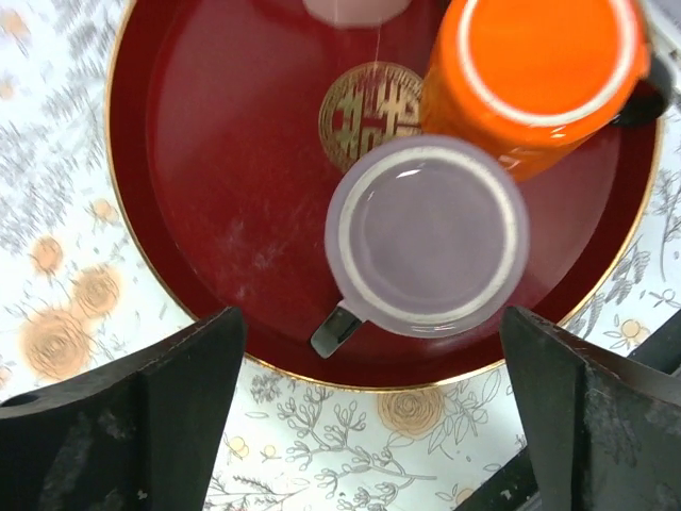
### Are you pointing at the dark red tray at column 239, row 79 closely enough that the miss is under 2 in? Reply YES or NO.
NO.

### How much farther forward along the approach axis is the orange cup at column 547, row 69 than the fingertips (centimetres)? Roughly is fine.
About 10 cm along the axis.

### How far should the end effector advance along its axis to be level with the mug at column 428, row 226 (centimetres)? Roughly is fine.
About 5 cm, forward only.

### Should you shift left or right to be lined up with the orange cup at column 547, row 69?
Going by the photo, right.

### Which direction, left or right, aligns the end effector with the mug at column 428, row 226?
Right, as far as I can tell.

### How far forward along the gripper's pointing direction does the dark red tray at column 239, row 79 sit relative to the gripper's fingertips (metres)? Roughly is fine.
0.18 m from the fingertips.

